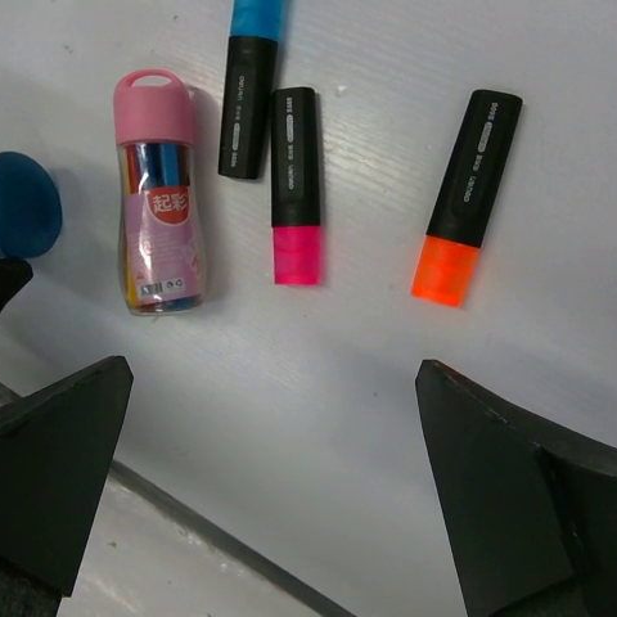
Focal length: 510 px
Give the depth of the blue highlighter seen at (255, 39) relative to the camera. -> 26.2 centimeters.
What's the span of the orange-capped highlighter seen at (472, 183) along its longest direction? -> 10.3 centimeters.
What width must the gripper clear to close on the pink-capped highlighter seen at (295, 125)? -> 2.6 centimeters.
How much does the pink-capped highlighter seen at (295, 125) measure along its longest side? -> 10.3 centimeters.
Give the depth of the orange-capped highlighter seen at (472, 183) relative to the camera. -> 24.2 centimeters.
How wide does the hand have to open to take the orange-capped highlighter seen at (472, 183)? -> 2.6 centimeters.
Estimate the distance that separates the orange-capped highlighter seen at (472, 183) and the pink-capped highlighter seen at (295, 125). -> 9.6 centimeters.
